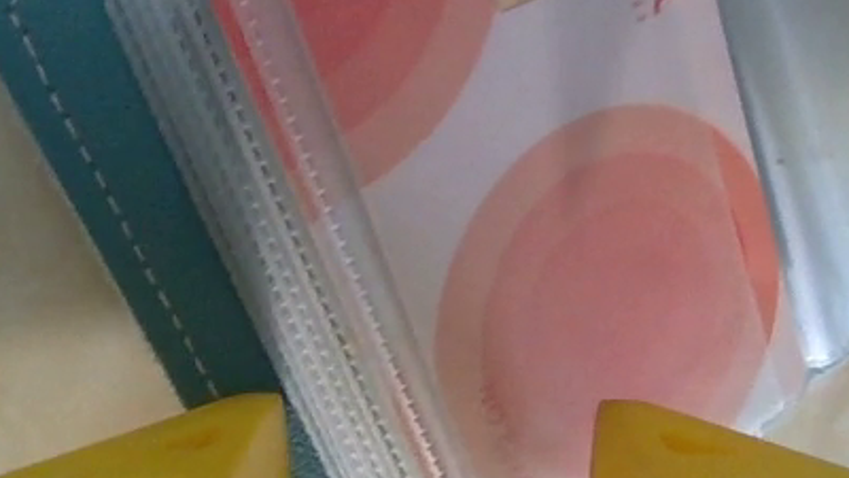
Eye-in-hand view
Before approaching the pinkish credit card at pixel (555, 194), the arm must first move 1 centimeter right and 2 centimeters up.
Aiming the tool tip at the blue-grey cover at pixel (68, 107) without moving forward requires 4 centimeters left and 4 centimeters up.
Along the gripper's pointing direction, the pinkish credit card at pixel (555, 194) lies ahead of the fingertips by 2 centimeters.
